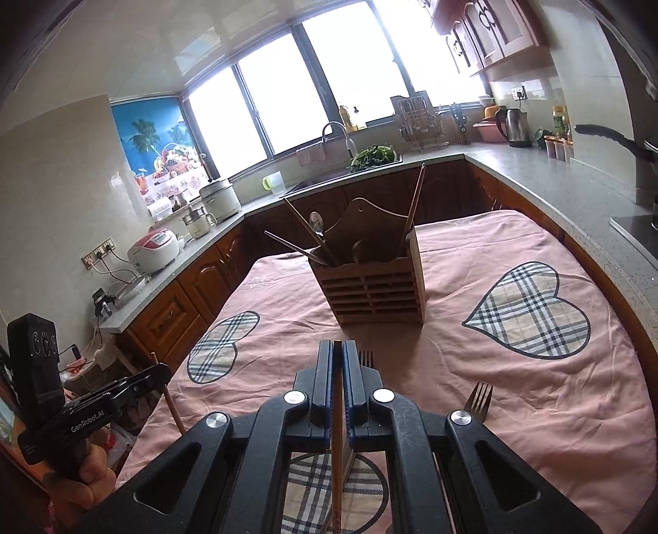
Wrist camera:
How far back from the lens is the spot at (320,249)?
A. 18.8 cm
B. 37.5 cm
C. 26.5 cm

B

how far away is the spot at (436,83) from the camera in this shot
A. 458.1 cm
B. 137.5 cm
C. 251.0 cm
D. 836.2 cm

B

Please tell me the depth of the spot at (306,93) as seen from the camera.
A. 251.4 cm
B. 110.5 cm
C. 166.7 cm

C

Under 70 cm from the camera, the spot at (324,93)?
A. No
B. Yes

A

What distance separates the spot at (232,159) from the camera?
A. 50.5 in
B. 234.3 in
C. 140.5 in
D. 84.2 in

D

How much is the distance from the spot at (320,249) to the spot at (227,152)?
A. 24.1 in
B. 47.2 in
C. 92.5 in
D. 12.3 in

C

